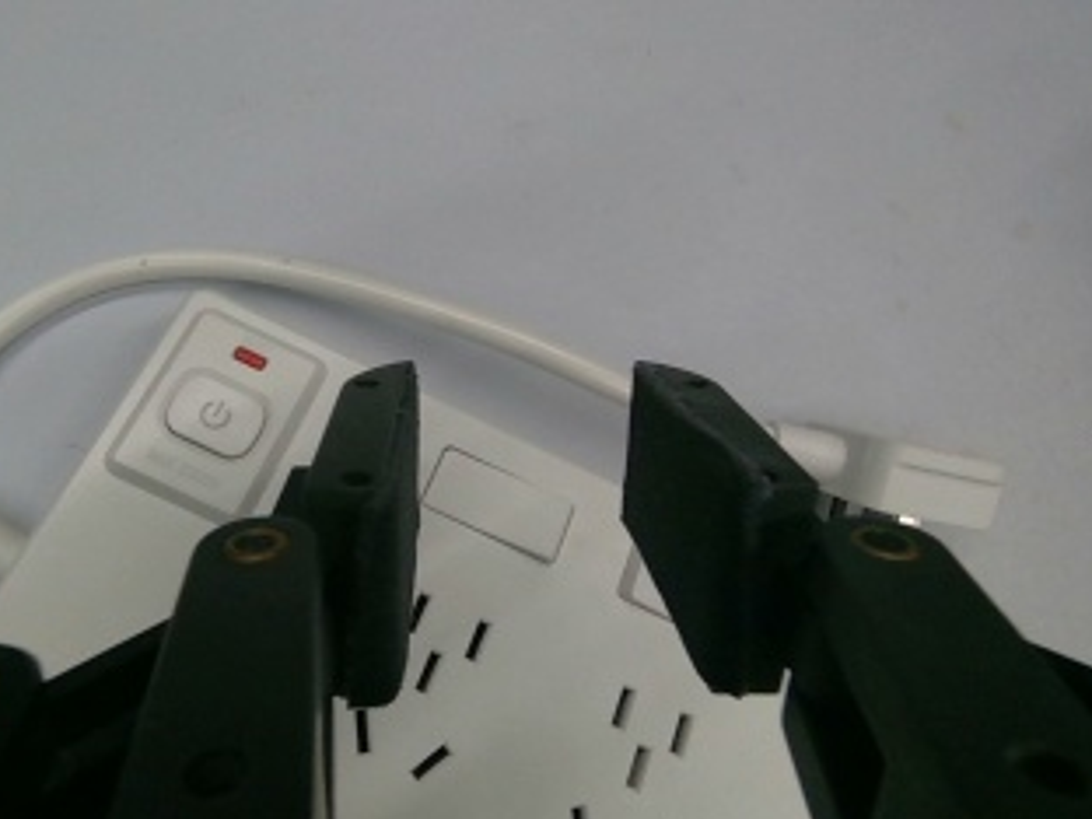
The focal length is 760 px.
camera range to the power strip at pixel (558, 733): 14.4 centimetres
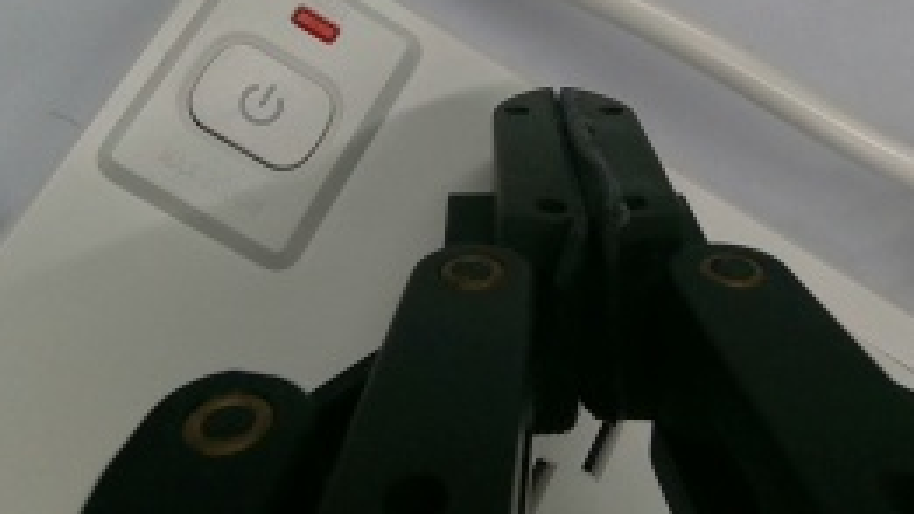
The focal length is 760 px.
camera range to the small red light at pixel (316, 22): 10.7 centimetres
